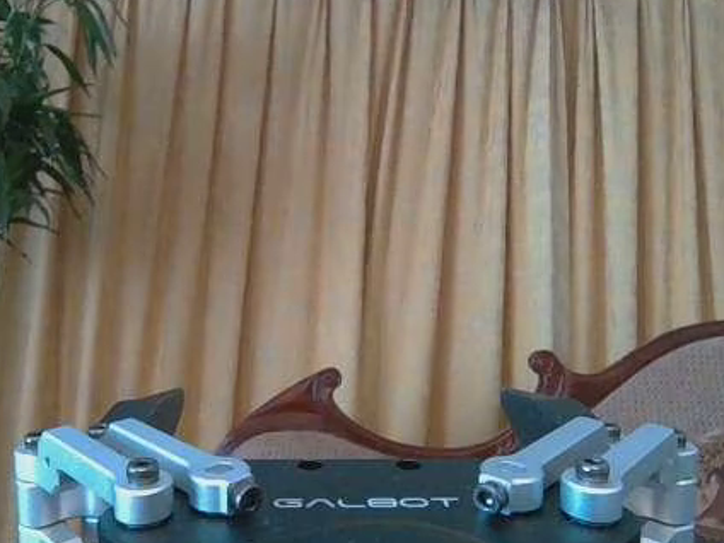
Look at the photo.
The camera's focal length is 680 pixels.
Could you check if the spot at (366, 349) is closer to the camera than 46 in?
No.
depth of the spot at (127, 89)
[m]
I'd say 2.342 m.
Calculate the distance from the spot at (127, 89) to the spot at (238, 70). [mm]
Somewhere around 407 mm.
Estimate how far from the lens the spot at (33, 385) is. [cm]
Approximately 220.5 cm.
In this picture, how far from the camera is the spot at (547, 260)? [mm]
Its depth is about 2305 mm.
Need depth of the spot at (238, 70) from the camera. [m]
It's roughly 2.373 m from the lens.
